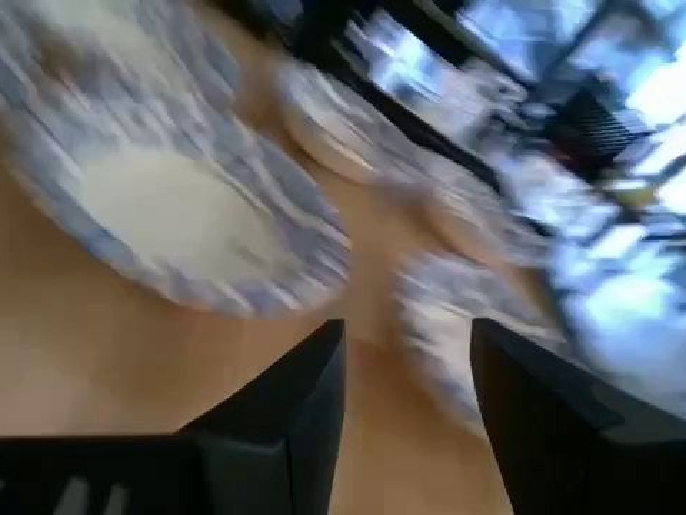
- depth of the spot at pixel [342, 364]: 95 millimetres
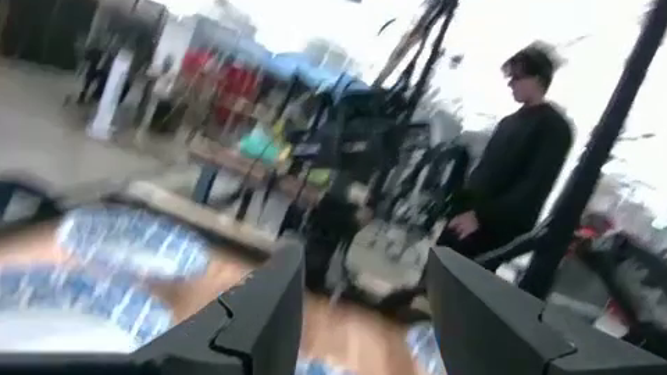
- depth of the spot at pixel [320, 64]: 4874 millimetres
